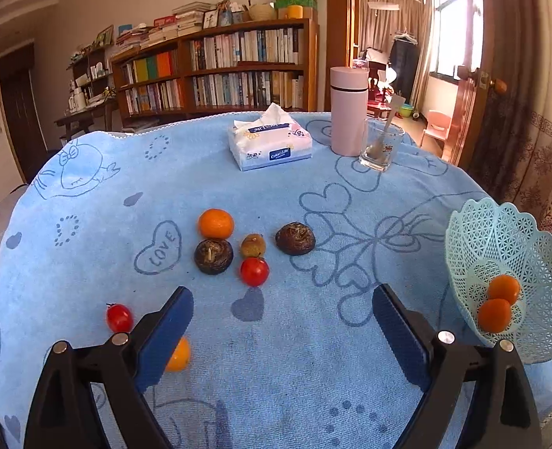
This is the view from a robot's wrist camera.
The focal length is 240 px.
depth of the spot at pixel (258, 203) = 12 inches
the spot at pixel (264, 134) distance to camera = 14 inches
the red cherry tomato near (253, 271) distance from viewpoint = 8 inches
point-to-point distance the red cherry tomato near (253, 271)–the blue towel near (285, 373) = 4 inches
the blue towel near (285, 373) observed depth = 6 inches
